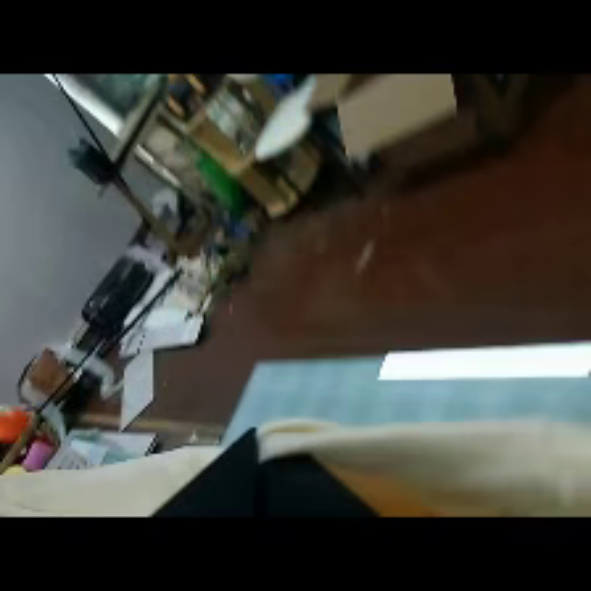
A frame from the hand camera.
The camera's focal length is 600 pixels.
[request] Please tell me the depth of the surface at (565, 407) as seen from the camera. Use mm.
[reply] 619 mm.
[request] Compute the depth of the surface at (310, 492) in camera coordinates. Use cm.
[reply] 14.4 cm.
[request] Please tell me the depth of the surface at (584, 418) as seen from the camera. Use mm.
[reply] 595 mm.
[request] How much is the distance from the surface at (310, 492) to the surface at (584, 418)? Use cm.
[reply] 55.0 cm.
